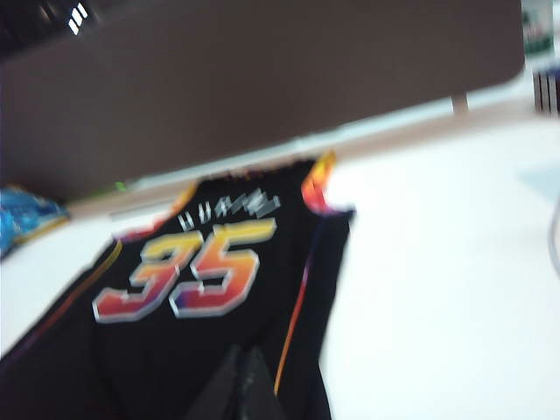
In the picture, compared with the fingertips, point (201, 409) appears lower.
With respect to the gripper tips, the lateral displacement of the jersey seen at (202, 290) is 10 cm left.
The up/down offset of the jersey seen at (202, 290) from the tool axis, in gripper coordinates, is 25 cm down.
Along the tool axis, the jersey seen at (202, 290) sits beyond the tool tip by 29 cm.
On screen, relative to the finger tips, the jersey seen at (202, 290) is higher.
